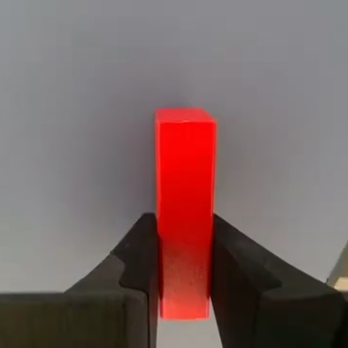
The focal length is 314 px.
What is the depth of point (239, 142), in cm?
11.6
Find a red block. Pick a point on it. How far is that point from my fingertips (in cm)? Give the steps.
Where the fingertips would meet: at (180, 231), depth ≈ 11.0 cm
Red block: at (184, 209), depth ≈ 8.7 cm
Forward = object depth − fingertip depth = 8.7 − 11.0 = -2.3 cm
Right of the fingertips ≈ -0.1 cm
Down from the fingertips ≈ -1.0 cm
Distance = √(forward² + right² + down²) = √((-2.3)² + (-0.1)² + (-1.0)²) = 2.5 cm
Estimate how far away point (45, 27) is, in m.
0.093
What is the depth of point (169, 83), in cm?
10.5
